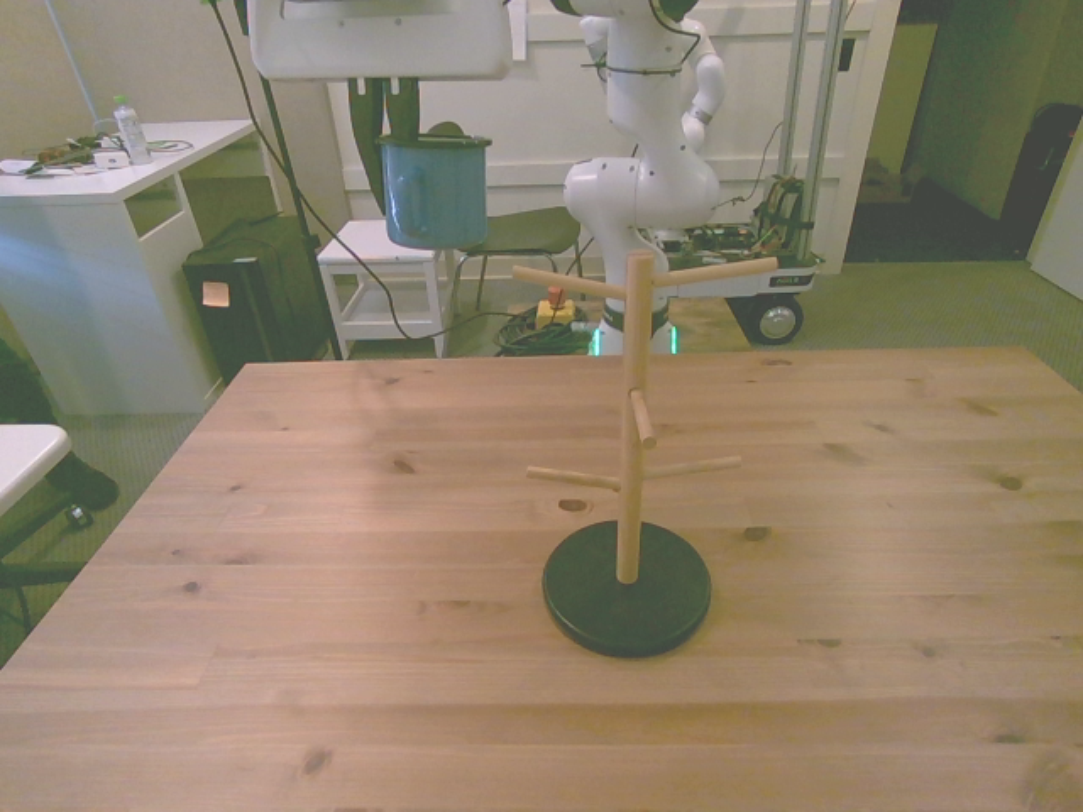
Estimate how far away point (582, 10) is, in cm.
87.3
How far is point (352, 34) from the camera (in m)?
0.479
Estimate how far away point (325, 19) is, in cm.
48.0
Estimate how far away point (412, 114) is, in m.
0.513
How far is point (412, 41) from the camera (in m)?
0.472
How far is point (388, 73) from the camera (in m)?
0.484
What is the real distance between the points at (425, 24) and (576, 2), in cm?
48.5
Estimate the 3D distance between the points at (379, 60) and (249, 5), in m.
0.106
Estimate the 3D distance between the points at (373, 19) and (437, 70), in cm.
5.8
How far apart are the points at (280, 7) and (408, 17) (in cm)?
10.3
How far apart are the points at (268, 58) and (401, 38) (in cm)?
11.0
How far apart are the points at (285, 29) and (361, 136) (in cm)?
9.0
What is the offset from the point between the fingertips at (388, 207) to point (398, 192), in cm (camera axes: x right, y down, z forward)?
1.0, -1.0, -0.7
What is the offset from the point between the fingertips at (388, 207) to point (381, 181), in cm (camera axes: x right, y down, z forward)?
-0.2, -1.6, -1.3
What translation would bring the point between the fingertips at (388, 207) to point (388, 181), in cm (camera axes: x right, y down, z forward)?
0.4, -1.5, -1.8
